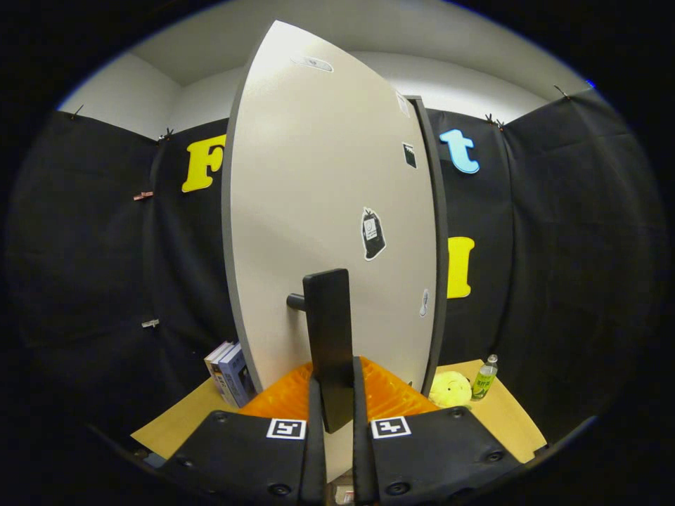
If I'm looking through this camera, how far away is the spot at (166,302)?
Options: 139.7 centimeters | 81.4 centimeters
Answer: 81.4 centimeters
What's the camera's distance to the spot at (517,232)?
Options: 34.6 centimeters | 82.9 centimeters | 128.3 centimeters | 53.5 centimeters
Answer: 82.9 centimeters
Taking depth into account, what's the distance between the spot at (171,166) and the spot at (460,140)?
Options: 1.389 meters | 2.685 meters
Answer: 1.389 meters
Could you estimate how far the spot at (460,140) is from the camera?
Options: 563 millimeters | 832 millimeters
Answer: 832 millimeters
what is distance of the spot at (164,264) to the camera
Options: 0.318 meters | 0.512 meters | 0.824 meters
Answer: 0.824 meters
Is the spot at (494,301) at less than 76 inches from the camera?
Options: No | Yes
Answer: Yes
